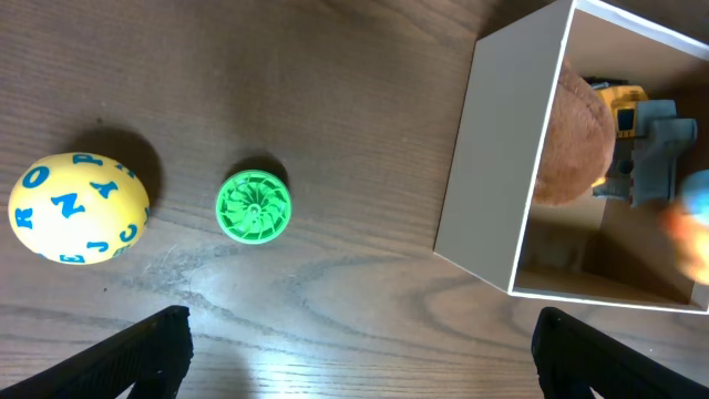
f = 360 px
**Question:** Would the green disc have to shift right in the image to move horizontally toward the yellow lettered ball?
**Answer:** no

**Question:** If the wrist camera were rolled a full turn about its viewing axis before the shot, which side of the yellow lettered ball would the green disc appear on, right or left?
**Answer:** right

